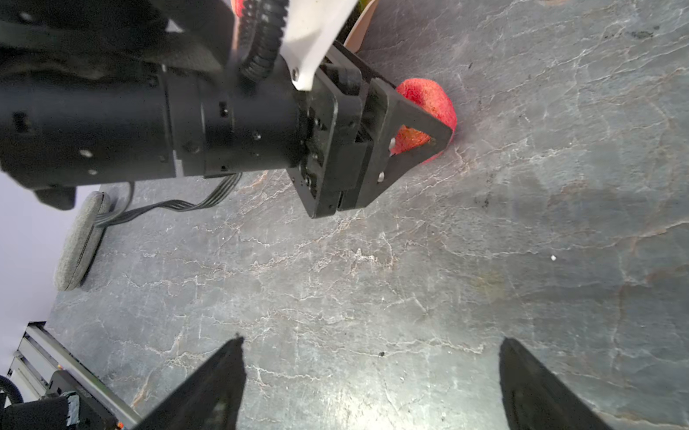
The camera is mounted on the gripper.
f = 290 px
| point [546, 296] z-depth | 17.0 centimetres |
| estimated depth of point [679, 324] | 13.6 centimetres |
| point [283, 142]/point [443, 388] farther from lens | point [443, 388] |
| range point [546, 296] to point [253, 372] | 25.0 centimetres |
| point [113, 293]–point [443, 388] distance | 50.4 centimetres |
